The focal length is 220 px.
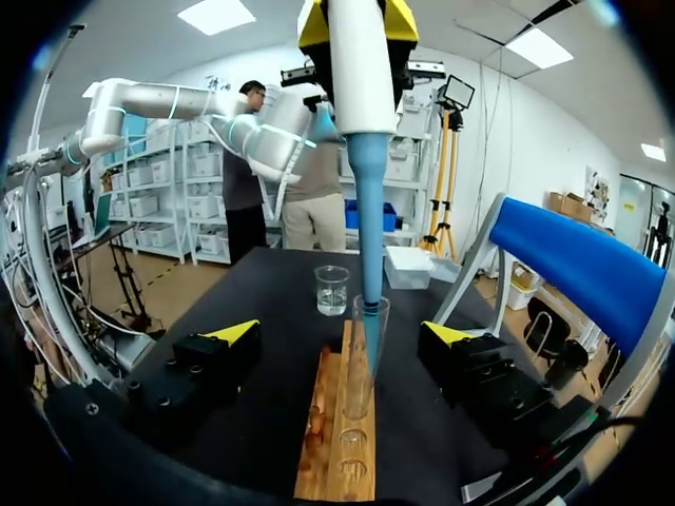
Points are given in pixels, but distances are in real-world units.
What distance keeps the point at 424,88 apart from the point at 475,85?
68.9 centimetres

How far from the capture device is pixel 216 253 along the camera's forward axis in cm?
212.7

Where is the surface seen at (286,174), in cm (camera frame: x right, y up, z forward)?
(-8.1, 10.5, 30.6)

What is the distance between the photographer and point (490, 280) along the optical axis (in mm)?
2157

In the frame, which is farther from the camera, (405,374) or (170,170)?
(170,170)

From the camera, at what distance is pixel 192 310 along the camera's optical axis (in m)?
0.380

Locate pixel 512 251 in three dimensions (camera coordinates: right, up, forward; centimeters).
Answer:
(20.9, -0.6, 21.5)

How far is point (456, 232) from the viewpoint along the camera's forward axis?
7.658 ft

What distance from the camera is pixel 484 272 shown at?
2.329m

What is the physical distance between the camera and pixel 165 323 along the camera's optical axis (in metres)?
1.208

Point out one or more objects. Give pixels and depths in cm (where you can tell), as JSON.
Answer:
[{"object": "beaker", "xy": [332, 290]}, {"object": "test tube", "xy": [369, 359], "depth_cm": 12.1}]

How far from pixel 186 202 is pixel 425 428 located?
2487 millimetres

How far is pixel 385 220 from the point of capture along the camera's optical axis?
174.0 centimetres

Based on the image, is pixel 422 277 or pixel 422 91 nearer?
pixel 422 277

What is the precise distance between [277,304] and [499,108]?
3003mm

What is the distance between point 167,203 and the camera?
7.841ft

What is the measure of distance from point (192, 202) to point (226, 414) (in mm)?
2270
